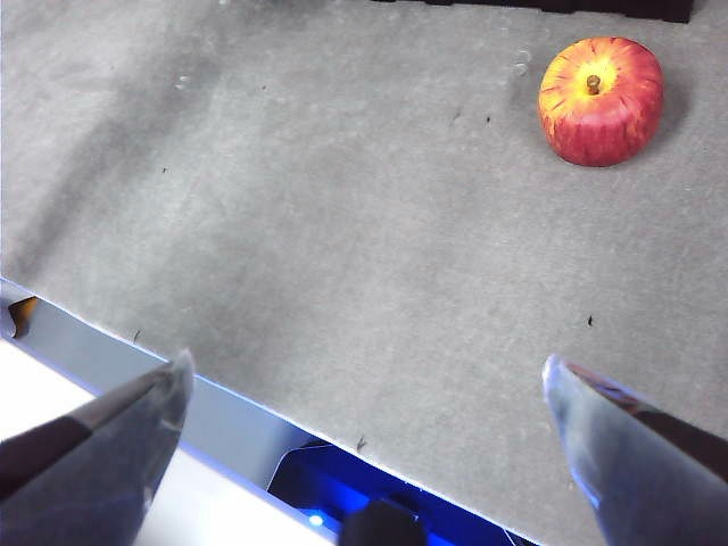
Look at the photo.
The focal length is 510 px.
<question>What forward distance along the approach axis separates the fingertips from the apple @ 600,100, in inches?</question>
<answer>The apple @ 600,100 lies ahead of the gripper tips, along the gripper axis, by 7.4 in.</answer>
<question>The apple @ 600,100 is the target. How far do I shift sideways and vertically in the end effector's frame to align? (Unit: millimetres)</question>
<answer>The in-plane displacement from the gripper axis to the apple @ 600,100 amounts to 127 mm right and 57 mm up.</answer>
